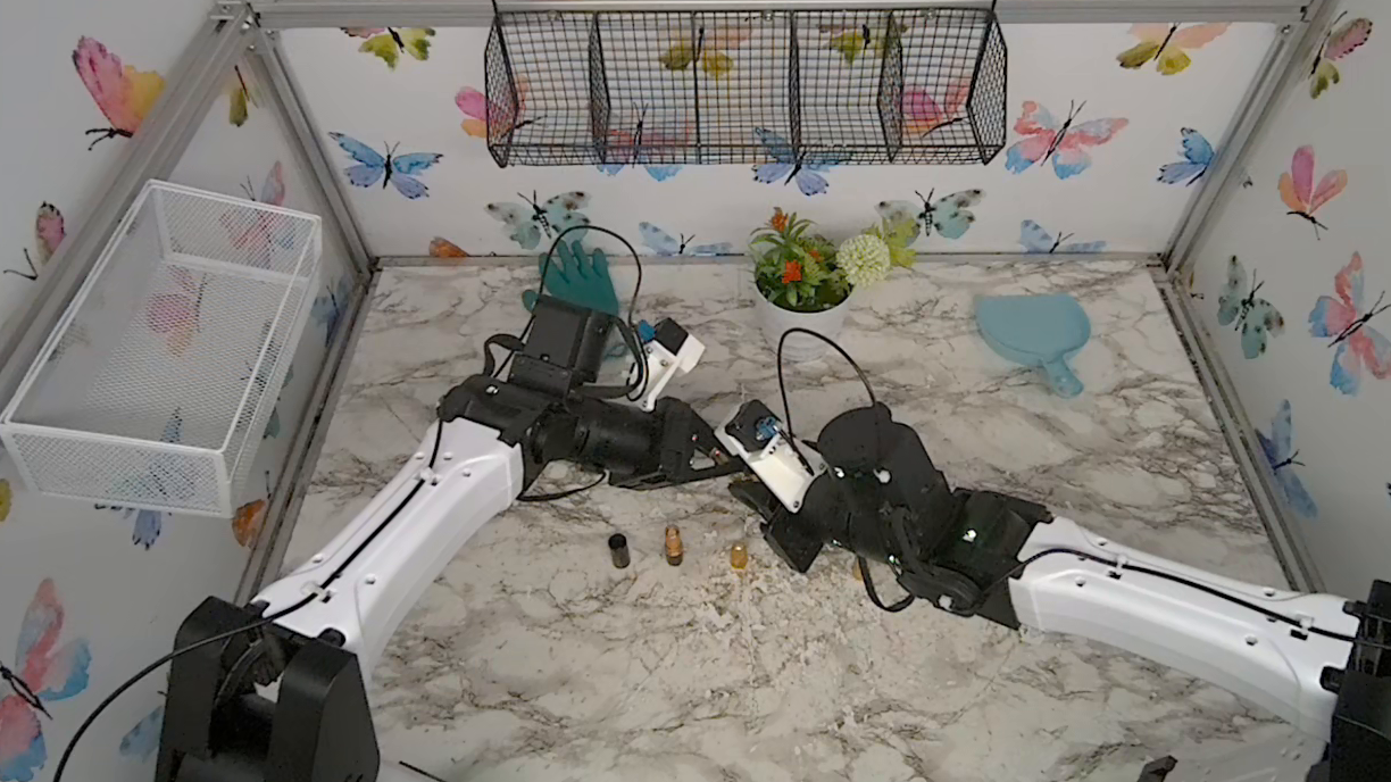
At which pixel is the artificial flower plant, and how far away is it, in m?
(794, 266), 1.003 m
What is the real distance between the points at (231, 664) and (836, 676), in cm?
57.8
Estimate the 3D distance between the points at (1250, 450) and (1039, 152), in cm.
46.6
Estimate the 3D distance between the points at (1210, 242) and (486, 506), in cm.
108.8
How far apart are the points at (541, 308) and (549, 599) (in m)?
0.398
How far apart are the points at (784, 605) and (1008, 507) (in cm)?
38.7
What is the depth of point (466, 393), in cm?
60.5
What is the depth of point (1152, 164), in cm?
115.7
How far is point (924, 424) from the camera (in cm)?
105.2
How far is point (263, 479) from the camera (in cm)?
104.8
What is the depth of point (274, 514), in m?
1.034
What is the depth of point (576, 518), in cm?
97.9
